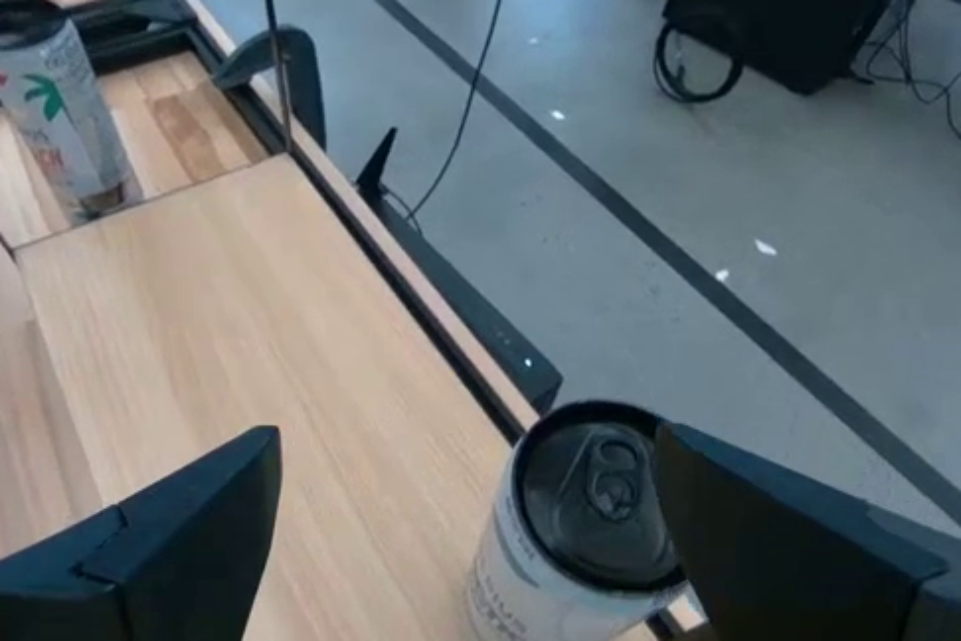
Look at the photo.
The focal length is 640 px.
Find the offset of the light can at pixel (568, 543) from the fingertip point, expressed in the gripper frame.
Options: left by 2.8 centimetres, up by 4.8 centimetres, forward by 3.5 centimetres | left by 2.8 centimetres, down by 4.8 centimetres, forward by 3.5 centimetres | right by 2.8 centimetres, down by 4.8 centimetres, forward by 3.5 centimetres | right by 2.8 centimetres, up by 4.8 centimetres, forward by 3.5 centimetres
Answer: right by 2.8 centimetres, down by 4.8 centimetres, forward by 3.5 centimetres
